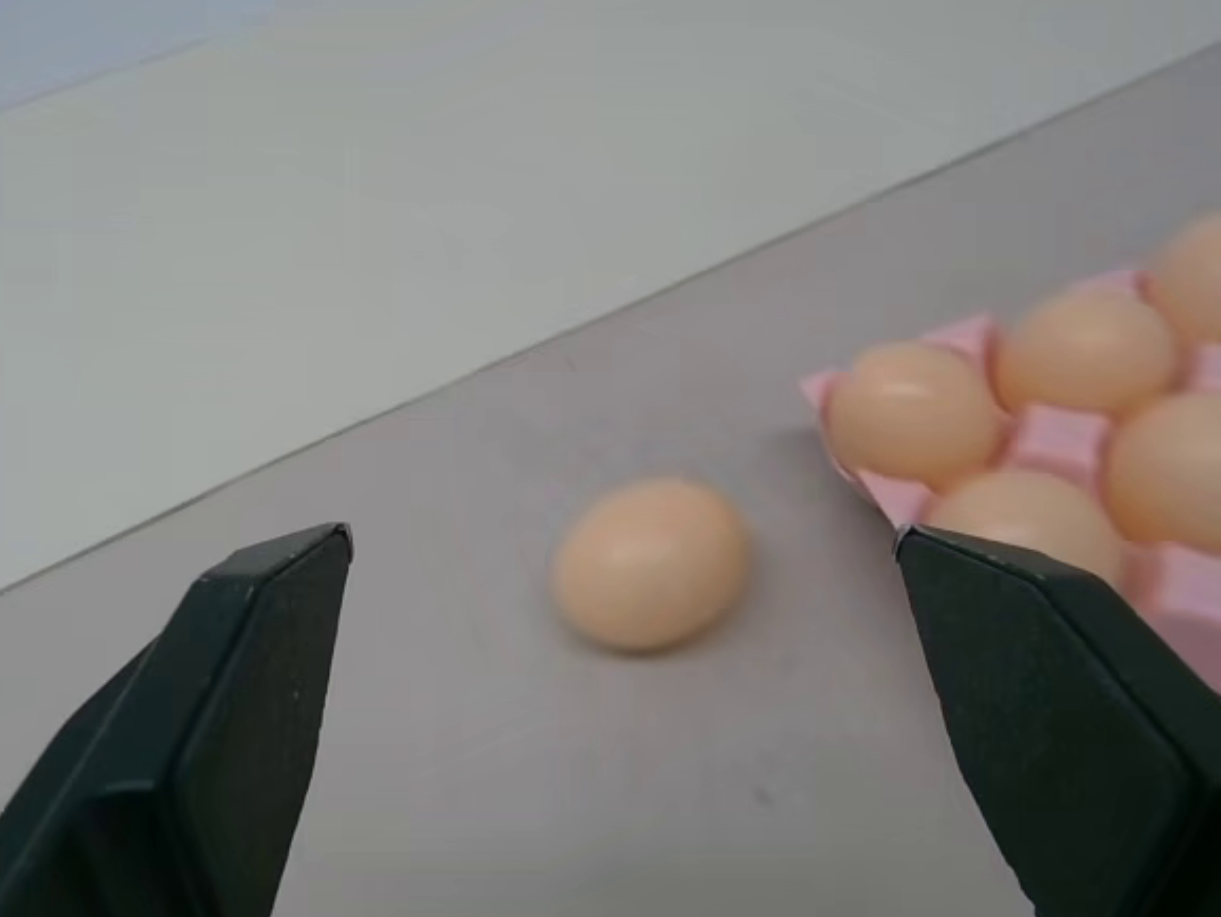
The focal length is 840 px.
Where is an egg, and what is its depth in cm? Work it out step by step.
Pixel: (655, 560)
Endpoints: (584, 634), (721, 497)
Size in the image = sqrt((721 - 584)^2 + (634 - 497)^2) = 194 px
True size ≈ 4.6 cm
Depth = focal length * true size / size in the image = 840 * 4.6 / 194 = 19.9 cm
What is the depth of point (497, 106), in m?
0.408
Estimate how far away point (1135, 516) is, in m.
0.177
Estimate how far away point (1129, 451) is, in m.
0.178
